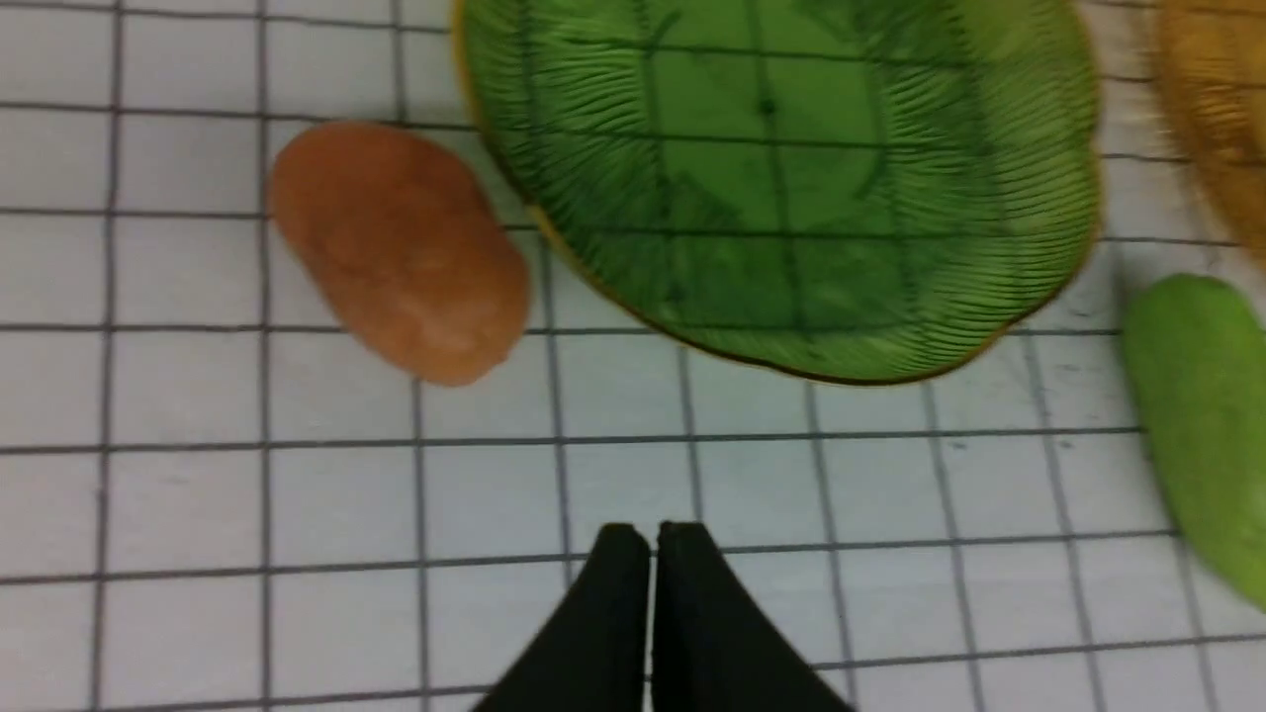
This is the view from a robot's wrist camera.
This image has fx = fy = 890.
Q1. Which half of the photo would a careless crop have to discard to lose the potato at x=410, y=258, right or left?
A1. left

Q2. Going by the picture, should the potato at x=410, y=258 be shifted right or left to make it less off-centre?
A2. right

